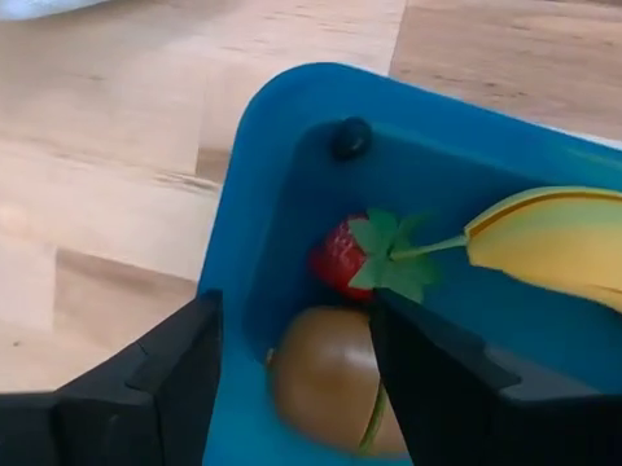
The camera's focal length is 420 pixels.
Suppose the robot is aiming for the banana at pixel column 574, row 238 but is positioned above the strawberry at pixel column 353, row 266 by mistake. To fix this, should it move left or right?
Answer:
right
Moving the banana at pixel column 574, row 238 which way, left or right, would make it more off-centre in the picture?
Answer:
right
